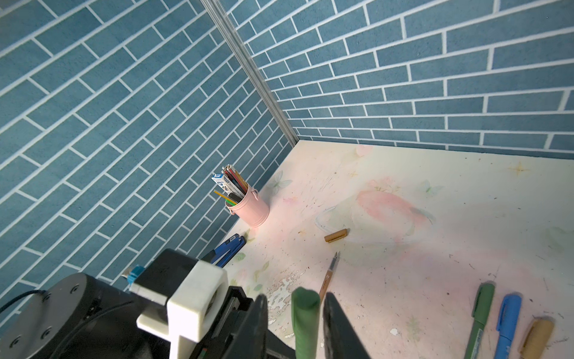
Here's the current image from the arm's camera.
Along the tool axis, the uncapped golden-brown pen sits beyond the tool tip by 25.6 cm.
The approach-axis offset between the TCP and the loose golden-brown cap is 33.0 cm.
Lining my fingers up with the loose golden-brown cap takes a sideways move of 11.0 cm right.
